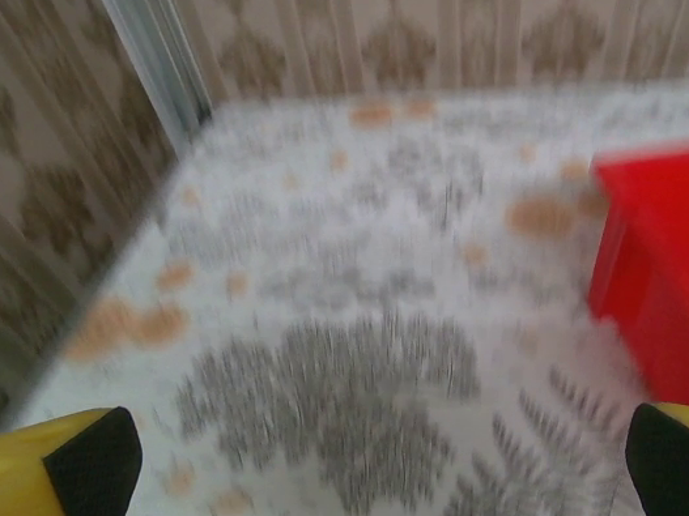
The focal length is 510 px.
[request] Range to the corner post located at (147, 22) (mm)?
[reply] It's about 446 millimeters away.
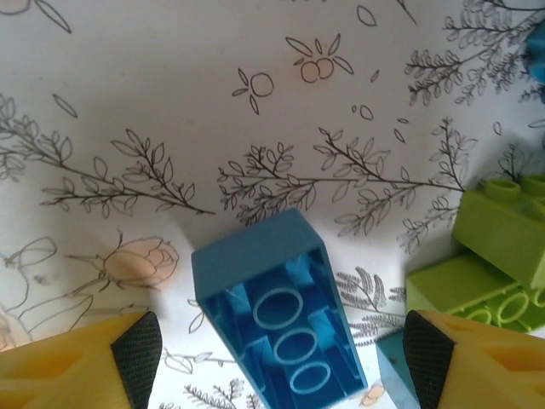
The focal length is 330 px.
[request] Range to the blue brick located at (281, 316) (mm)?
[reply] It's about 87 millimeters away.
